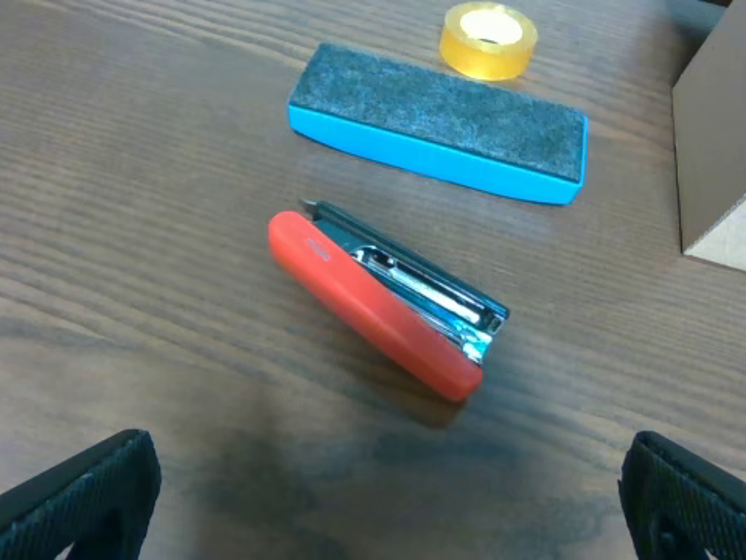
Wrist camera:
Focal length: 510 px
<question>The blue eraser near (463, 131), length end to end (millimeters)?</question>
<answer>143</answer>
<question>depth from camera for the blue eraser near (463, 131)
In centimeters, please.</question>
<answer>23.9</answer>
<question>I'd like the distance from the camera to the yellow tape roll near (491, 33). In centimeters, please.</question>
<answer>30.1</answer>
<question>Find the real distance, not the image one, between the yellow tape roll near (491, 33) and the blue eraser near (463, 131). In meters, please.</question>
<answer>0.103</answer>
